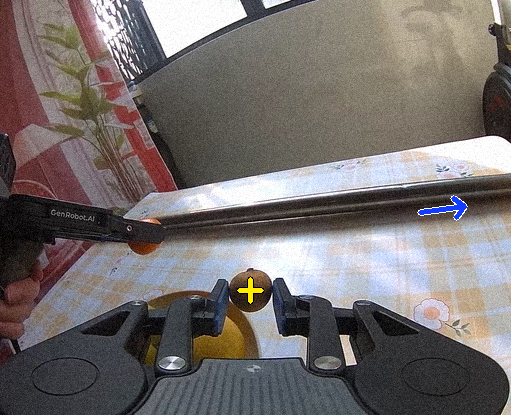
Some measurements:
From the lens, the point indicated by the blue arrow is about 10 in away.
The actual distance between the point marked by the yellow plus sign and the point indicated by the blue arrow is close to 12 in.
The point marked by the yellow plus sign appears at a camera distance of 5 in.
